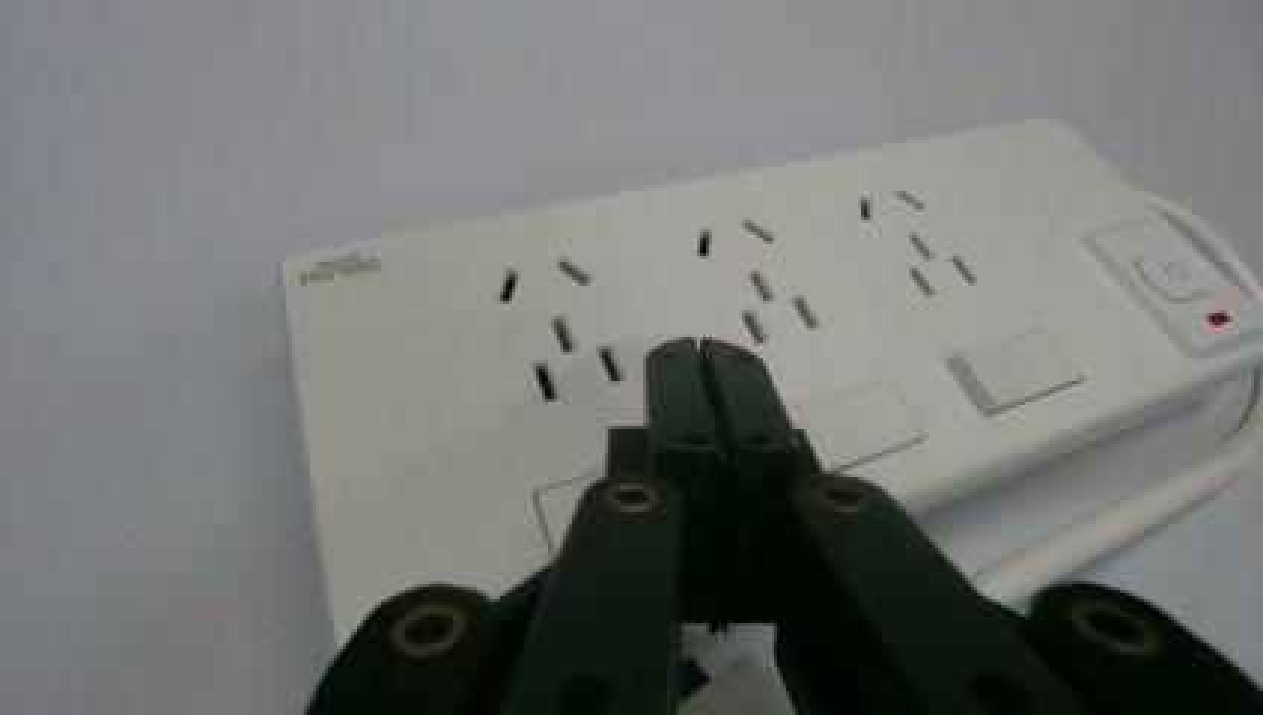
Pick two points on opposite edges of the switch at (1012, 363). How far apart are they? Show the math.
Real span ≈ 1.3 cm
Opposite edges: (1005, 342), (1026, 400)
Span in the image = √((1026 - 1005)² + (400 - 342)²) = 62 px
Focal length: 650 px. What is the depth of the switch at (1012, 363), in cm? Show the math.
Distance from the camera = focal length · real span / span in the image = 650 · 1.3 / 62 = 13.6 cm
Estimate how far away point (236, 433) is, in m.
0.132
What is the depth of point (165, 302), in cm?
14.7
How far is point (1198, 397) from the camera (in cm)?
15.5
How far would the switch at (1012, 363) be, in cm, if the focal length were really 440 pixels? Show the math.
Distance from the camera = focal length · real span / span in the image = 440 · 1.3 / 62 = 9.2 cm
